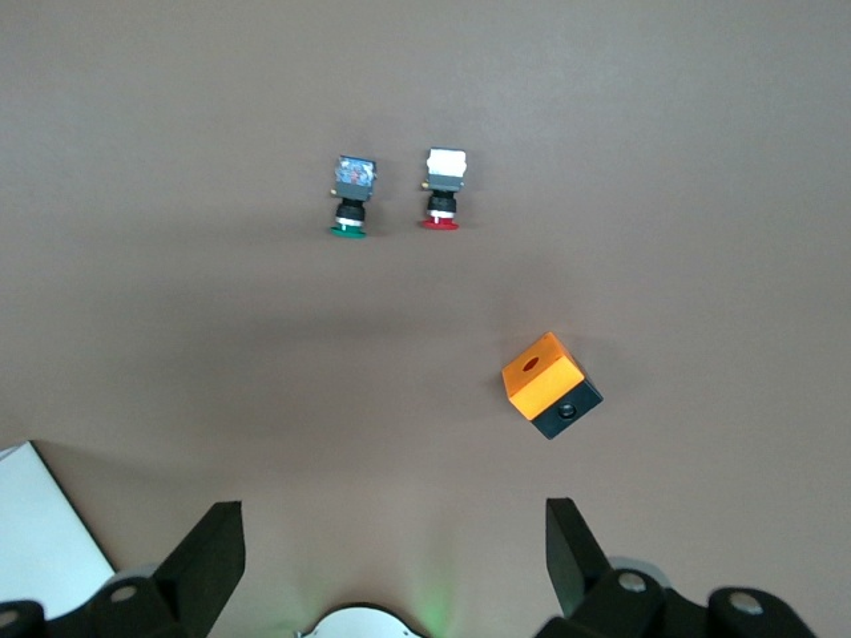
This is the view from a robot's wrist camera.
Q1. Would you disagree or agree that, from the camera's view, the green button at pixel (350, 198) is not on the gripper's left?
1: agree 2: disagree
A1. 2

Q2. If the camera were rotated 180 degrees about its viewing axis, would the green button at pixel (350, 198) appear to the left of the gripper?
1: no 2: yes
A2. 1

